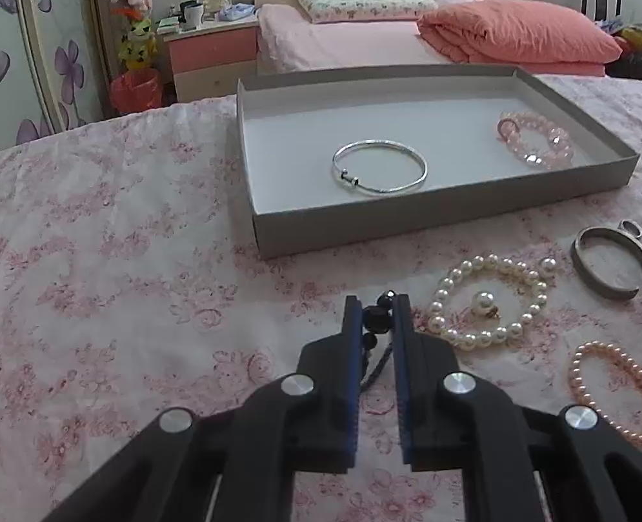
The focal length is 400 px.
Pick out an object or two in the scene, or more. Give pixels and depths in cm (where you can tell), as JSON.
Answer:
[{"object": "pink crystal bracelet", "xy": [537, 142]}, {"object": "nightstand", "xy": [211, 49], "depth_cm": 164.4}, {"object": "orange quilt", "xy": [515, 39], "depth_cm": 103.7}, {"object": "silver bangle", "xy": [379, 168]}, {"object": "pink floral cloth", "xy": [89, 281], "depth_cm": 22.6}, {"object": "grey tray", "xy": [444, 220], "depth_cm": 24.8}]

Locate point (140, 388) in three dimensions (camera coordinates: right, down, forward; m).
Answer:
(-0.093, 0.066, 0.180)

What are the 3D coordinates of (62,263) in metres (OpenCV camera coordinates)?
(-0.183, 0.008, 0.236)

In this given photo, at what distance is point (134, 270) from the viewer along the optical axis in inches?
9.18

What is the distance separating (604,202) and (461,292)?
6.86 inches

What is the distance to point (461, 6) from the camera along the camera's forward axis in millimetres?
1190

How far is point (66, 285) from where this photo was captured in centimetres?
22.4

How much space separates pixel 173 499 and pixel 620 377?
0.727 feet

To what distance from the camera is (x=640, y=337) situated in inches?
7.17

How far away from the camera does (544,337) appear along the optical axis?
0.192 meters

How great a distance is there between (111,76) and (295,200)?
7.058 ft

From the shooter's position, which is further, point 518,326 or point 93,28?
point 93,28

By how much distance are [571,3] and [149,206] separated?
347.0 centimetres

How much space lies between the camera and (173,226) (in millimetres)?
260

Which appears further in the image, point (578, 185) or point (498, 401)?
point (578, 185)

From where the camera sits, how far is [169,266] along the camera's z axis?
0.235 metres

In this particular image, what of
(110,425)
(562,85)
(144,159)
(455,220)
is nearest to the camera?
(110,425)

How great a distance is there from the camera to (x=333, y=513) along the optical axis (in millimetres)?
142
